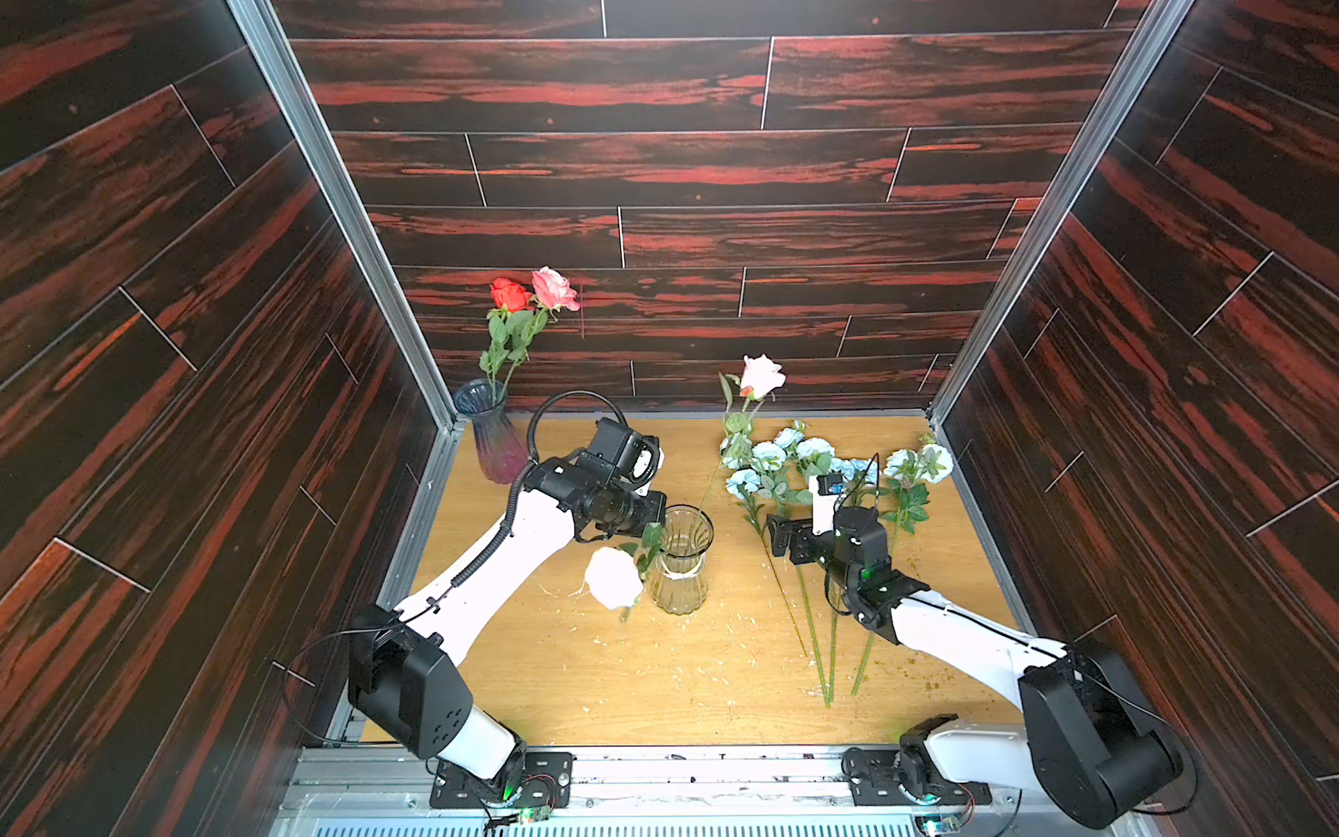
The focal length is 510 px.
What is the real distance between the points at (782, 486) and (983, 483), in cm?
44.7
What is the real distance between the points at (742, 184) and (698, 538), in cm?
57.8
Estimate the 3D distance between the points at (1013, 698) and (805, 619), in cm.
43.6
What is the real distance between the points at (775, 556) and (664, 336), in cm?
51.3
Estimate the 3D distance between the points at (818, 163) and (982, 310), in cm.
48.3
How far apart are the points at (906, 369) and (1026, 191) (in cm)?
39.3
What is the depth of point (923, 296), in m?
1.013
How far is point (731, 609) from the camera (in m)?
0.921
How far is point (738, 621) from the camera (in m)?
0.907
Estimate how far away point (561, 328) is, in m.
1.059
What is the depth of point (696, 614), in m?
0.913
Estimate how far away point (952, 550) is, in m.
0.999
